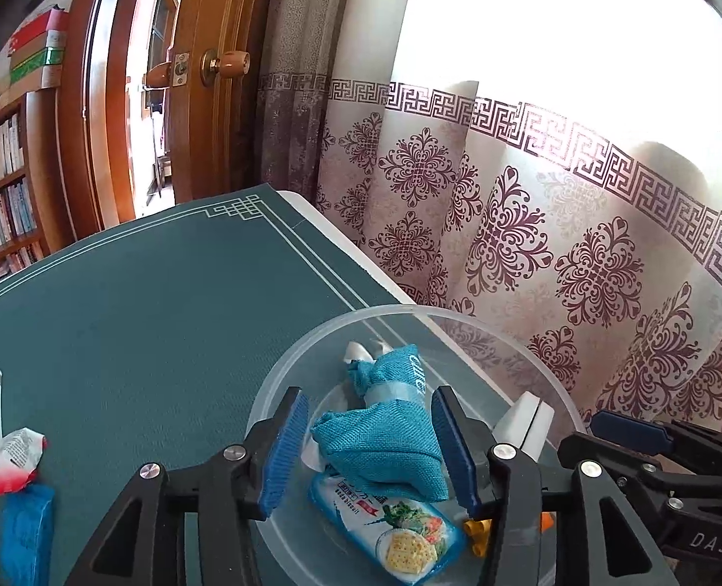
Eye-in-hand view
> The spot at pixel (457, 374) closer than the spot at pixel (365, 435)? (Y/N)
N
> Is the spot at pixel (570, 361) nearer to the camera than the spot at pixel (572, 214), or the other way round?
the spot at pixel (572, 214)
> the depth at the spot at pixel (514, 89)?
0.252 meters
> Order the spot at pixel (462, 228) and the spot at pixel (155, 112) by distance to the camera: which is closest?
the spot at pixel (462, 228)
